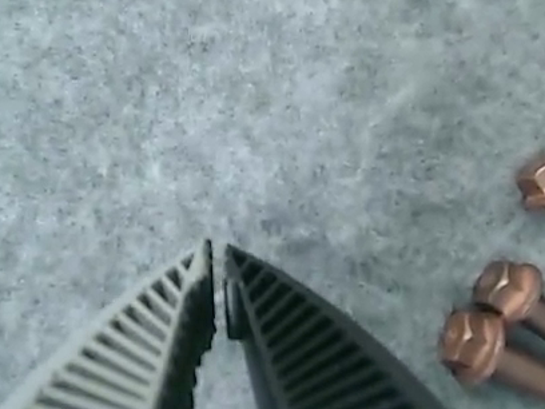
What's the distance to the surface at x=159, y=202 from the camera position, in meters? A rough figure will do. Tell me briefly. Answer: Maybe 0.17 m.
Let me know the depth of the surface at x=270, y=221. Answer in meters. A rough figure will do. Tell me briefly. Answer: Depth: 0.17 m.
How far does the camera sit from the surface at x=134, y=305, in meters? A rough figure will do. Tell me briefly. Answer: Looks like 0.11 m.
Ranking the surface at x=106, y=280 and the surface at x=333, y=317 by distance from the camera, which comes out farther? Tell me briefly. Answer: The surface at x=106, y=280 is farther.
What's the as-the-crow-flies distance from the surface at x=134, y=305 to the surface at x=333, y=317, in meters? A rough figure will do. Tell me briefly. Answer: The distance is about 0.03 m.
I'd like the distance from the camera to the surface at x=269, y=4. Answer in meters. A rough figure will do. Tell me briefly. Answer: Maybe 0.19 m.
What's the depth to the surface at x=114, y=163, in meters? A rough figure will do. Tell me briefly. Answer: 0.17 m, roughly.
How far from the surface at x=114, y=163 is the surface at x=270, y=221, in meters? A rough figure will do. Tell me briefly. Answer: The distance is about 0.05 m.
